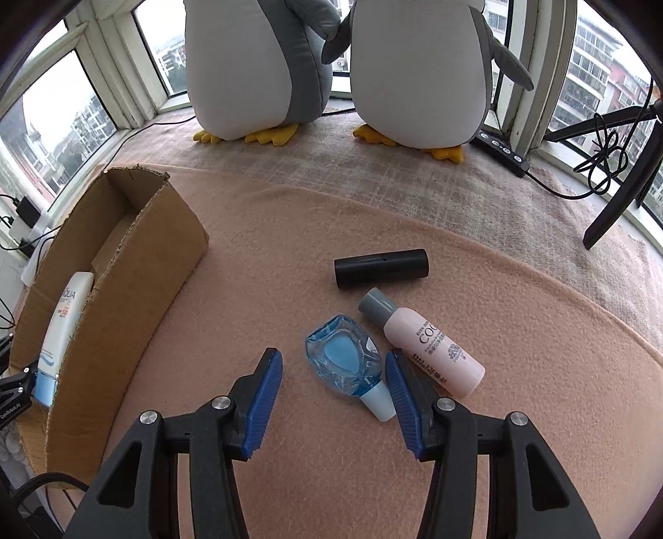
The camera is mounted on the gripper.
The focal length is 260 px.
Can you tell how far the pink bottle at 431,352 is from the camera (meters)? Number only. 0.107
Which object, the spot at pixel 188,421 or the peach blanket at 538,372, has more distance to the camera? peach blanket at 538,372
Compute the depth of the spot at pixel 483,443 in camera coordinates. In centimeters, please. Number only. 5.9
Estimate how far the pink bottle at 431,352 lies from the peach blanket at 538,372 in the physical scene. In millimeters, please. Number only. 80
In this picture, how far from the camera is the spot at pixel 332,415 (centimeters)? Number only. 11.8
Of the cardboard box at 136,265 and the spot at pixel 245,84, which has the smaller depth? cardboard box at 136,265
